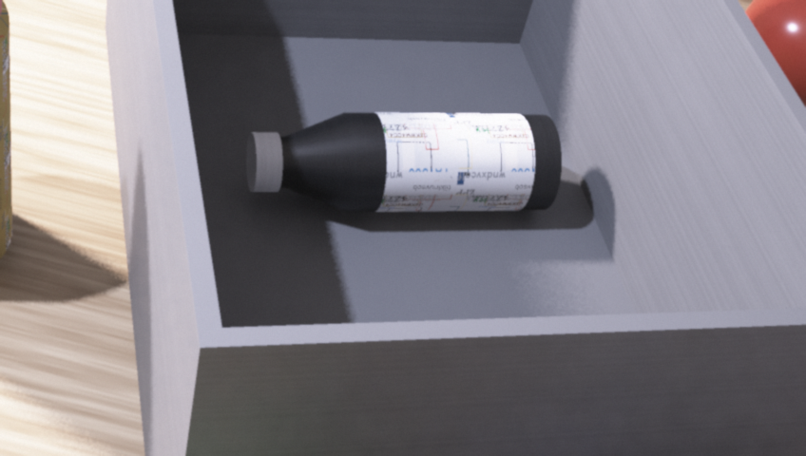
range offset the spot at pixel (397, 0) behind the spot at pixel (634, 328) - 35 centimetres
straight-line distance the spot at pixel (397, 0) to the bottle located at (413, 161) - 16 centimetres
the spot at pixel (505, 51) distance from the spot at pixel (634, 328) - 41 centimetres
greater camera distance (the bottle located at (413, 161), the spot at pixel (225, 376)) - the bottle located at (413, 161)
estimated depth of the spot at pixel (298, 32) - 79 centimetres
distance from the spot at pixel (745, 250) to the spot at pixel (674, 297) - 7 centimetres
camera proximity the spot at pixel (745, 250) vs the spot at pixel (505, 51) - the spot at pixel (745, 250)
